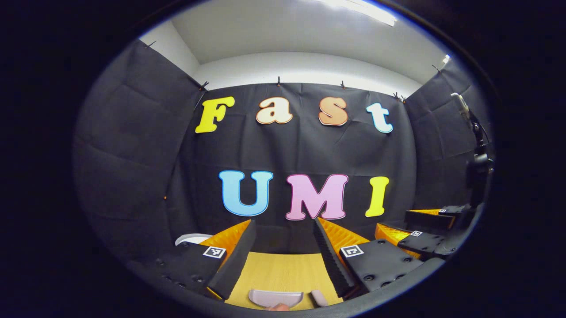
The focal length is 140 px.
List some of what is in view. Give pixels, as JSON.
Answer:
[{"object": "broom handle", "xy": [319, 298]}, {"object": "pale dustpan", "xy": [275, 297]}, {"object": "wooden desktop", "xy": [283, 271]}]

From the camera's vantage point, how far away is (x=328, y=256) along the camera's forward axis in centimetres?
6.7

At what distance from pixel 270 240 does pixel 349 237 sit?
0.527 m

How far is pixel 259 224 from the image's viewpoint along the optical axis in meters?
0.518

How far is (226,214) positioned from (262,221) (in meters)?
0.168

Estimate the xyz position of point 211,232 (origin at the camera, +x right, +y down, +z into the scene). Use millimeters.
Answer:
(-343, 390, 523)

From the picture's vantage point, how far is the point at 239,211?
21.11 inches

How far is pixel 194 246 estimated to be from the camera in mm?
61

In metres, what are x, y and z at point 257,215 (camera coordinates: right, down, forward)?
(-0.104, 0.257, 0.530)

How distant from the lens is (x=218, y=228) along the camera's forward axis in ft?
1.718

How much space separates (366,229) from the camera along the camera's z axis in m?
0.448

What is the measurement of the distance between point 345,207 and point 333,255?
0.520m

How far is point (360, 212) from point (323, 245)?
0.524 metres

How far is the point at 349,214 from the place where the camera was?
49.3 centimetres

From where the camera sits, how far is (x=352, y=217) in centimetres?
48.5
